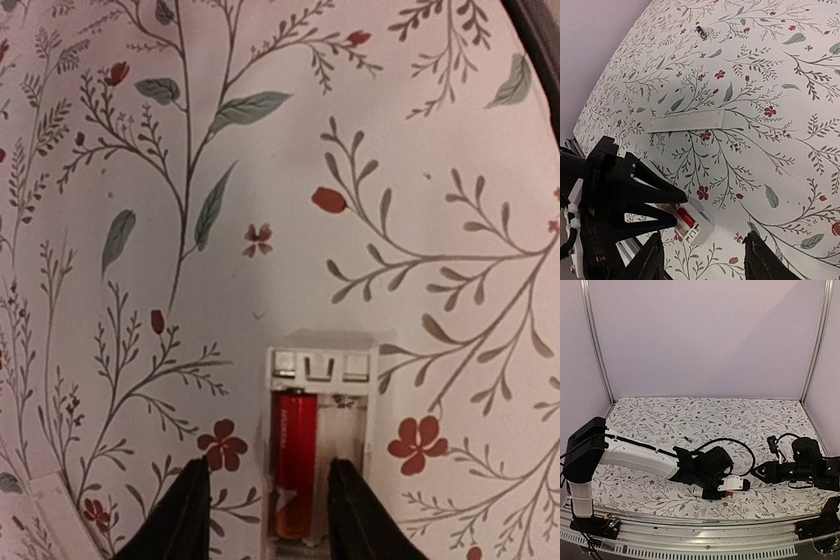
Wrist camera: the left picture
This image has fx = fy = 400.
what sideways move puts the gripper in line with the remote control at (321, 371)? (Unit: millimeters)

16 right

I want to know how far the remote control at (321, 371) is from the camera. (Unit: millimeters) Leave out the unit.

117

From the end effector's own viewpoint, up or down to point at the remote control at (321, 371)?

up

